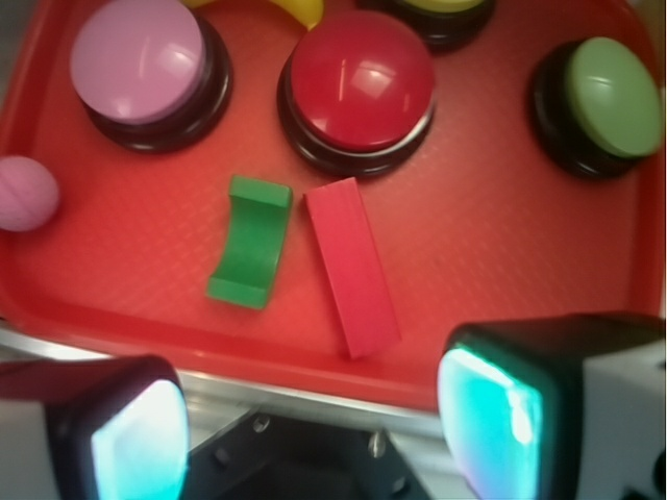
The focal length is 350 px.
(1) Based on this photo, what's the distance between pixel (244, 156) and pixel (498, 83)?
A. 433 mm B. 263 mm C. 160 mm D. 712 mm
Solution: C
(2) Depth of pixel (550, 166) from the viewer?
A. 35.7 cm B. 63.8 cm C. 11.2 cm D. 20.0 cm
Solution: D
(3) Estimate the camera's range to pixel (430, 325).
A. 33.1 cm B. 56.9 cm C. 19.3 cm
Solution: C
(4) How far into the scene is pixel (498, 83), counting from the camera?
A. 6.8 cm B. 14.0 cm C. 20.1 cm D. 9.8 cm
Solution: C
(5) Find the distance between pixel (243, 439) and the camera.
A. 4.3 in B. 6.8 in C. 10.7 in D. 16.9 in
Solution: B
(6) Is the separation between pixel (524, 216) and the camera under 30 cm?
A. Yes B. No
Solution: A
